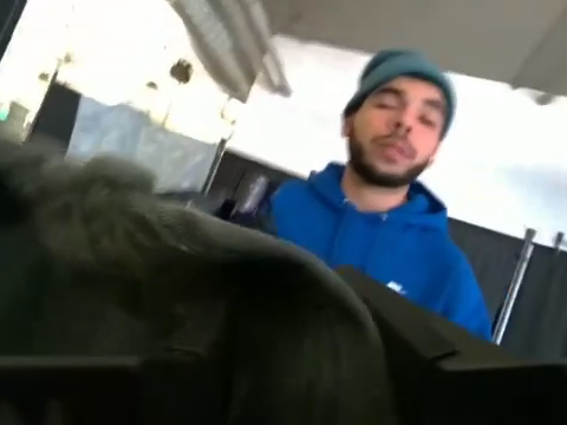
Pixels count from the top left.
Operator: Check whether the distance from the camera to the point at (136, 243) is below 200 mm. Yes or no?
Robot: yes
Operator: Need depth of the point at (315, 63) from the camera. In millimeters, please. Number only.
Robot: 3711
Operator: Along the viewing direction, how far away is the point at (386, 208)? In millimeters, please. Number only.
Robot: 731
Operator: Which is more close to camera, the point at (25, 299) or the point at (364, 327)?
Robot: point at (364, 327)
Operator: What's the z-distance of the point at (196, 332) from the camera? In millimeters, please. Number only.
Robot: 64
